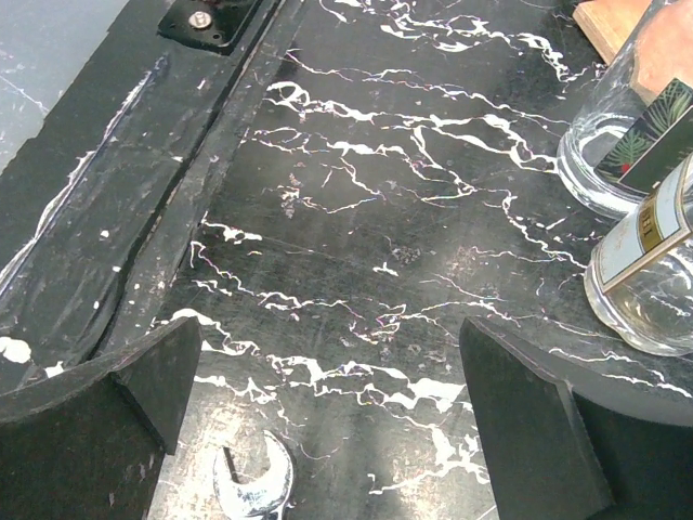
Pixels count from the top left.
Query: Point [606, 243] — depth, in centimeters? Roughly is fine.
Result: About 29 centimeters
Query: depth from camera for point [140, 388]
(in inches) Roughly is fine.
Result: About 4 inches
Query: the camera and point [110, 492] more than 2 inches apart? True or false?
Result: True
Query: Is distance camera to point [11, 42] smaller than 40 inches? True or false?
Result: True
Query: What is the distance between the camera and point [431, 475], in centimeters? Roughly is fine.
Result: About 26 centimeters
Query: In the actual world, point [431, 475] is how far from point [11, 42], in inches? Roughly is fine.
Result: About 19 inches
